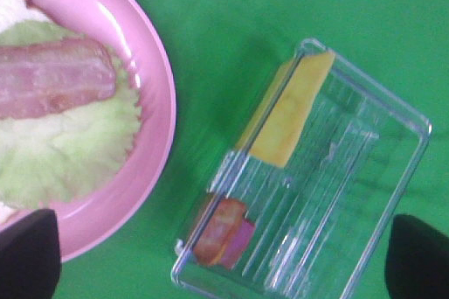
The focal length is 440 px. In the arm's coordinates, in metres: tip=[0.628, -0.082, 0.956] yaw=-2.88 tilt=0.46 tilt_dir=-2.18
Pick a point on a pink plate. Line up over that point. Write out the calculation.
Pink plate: pixel (85, 1)
Spot straight below the gripper: (125, 156)
Gap right in the picture: about -0.023 m
Gap up in the picture: about 0.101 m
Picture right, in the arm's axes = (cos(yaw), sin(yaw)) = (cos(-2.88), sin(-2.88)) = (-0.966, -0.259)
Picture up, in the arm's axes = (-sin(yaw), cos(yaw)) = (0.259, -0.966)
Move = gap right * picture right + gap up * picture up = -0.023 * (-0.966, -0.259) + 0.101 * (0.259, -0.966) = (0.048, -0.092) m
New position = tip + move = (0.628, -0.082) + (0.048, -0.092) = (0.676, -0.174) m
Length of the move = sqrt(0.048^2 + (-0.092)^2) = 0.104 m
Already lined up (within 0.02 m)? 0.104 >= 0.02, so no
